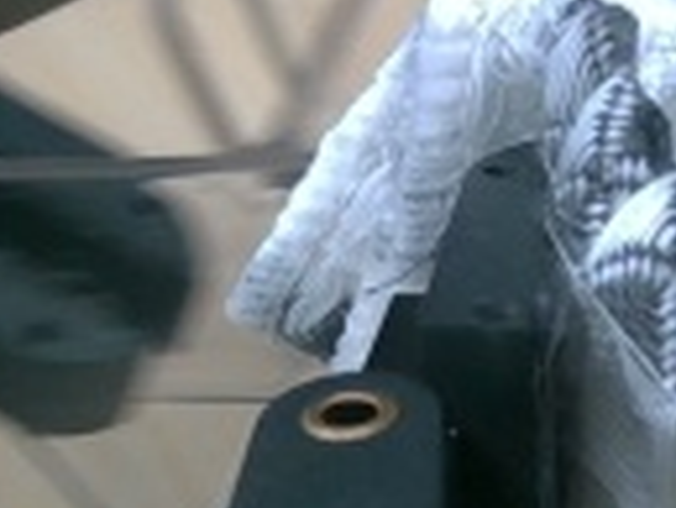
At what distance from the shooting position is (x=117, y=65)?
43.5 centimetres

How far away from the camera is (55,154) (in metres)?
0.157

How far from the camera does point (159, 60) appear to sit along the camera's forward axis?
0.433 metres

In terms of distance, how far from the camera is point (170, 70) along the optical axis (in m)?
0.425

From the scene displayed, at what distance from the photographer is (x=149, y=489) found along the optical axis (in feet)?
0.954

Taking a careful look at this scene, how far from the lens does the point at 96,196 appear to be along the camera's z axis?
15.2 centimetres

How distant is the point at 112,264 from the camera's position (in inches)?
5.99

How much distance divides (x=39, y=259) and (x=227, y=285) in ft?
0.076

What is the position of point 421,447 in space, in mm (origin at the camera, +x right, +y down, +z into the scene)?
(5, 10, 62)

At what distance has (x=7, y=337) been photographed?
14.0 cm

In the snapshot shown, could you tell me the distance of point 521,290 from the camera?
72 millimetres

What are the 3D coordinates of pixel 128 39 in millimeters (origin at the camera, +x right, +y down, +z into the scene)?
(-75, -81, 449)

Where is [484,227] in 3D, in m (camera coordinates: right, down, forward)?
(0.010, -0.002, 0.080)
